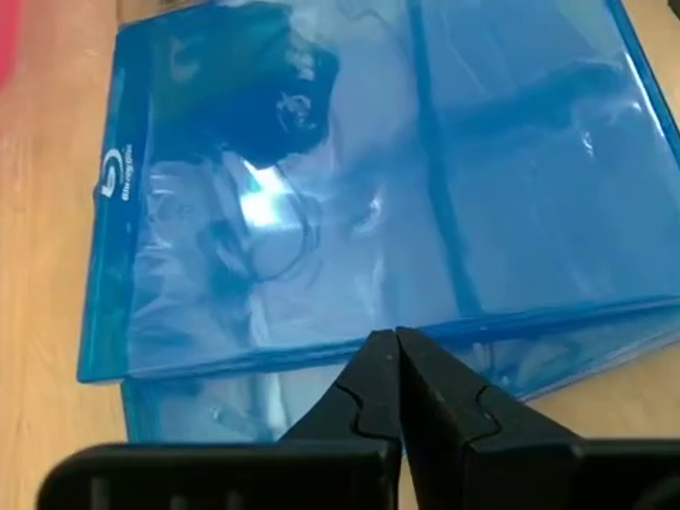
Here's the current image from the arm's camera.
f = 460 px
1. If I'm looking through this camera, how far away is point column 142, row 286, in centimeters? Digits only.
13.6
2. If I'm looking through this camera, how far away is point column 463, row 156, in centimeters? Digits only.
12.8
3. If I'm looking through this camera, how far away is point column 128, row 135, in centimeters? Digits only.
15.9
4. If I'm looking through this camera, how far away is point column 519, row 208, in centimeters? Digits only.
11.9
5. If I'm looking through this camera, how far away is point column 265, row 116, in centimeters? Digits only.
14.9
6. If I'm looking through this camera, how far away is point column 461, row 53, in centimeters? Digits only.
14.0
